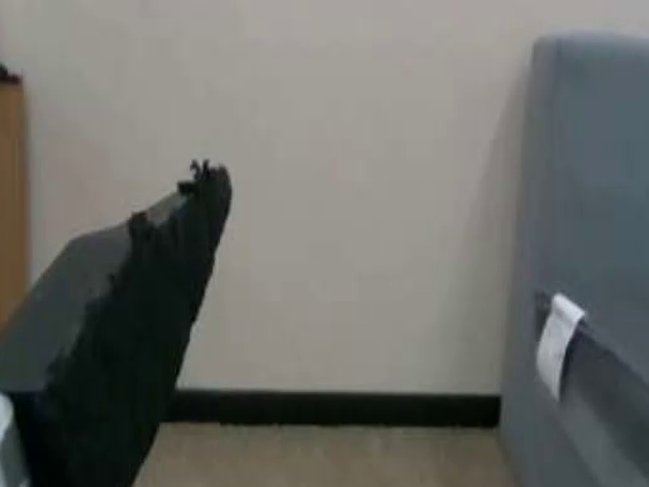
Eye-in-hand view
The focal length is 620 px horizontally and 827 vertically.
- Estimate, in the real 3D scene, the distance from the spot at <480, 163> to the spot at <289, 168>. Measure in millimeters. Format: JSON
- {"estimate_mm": 341}
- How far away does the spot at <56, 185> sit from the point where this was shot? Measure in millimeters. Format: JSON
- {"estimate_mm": 1092}
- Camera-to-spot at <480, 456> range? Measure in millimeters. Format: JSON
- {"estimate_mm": 1097}
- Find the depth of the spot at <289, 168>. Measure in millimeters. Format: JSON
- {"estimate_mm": 1093}
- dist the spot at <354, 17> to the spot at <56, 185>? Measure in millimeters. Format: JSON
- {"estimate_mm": 530}
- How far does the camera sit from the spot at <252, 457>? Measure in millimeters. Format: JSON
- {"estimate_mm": 1072}
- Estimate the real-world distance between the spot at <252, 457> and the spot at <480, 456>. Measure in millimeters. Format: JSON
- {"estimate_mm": 395}
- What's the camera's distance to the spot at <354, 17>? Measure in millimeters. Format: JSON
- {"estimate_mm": 1053}
